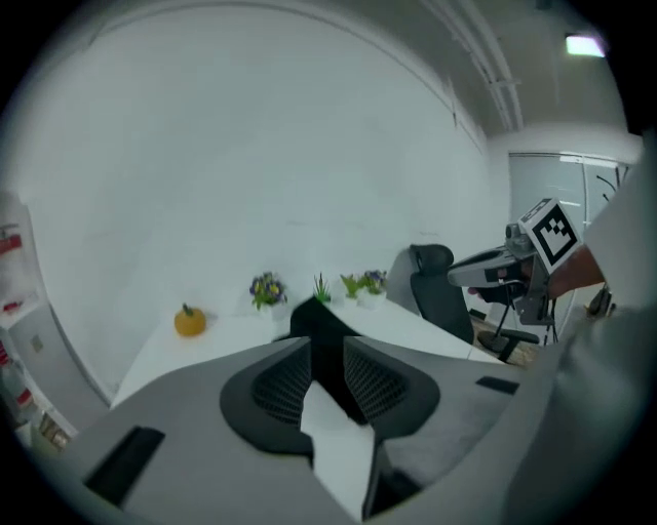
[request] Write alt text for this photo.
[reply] A fisheye view past dark gripper jaws toward a white table holding a pumpkin and some potted plants.
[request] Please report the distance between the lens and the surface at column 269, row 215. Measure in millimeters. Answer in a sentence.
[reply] The camera is 471 millimetres from the surface at column 269, row 215.
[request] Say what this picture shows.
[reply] A wide-angle view from a gripper shows a white table against a plain wall, with a small pumpkin and potted plants on it and a black office chair nearby.
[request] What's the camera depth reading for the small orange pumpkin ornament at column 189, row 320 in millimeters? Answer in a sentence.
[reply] The camera is 339 millimetres from the small orange pumpkin ornament at column 189, row 320.
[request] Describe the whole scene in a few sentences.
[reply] A gripper with dark, ridged fingers points toward a white table set against a bare white wall. A yellow-orange pumpkin and several small plants, some with purple and yellow flowers, sit on the table. To the right are a black office chair and a hand holding a device with a black-and-white square marker on it.
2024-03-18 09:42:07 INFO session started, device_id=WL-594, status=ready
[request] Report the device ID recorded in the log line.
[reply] The device ID is WL-594.
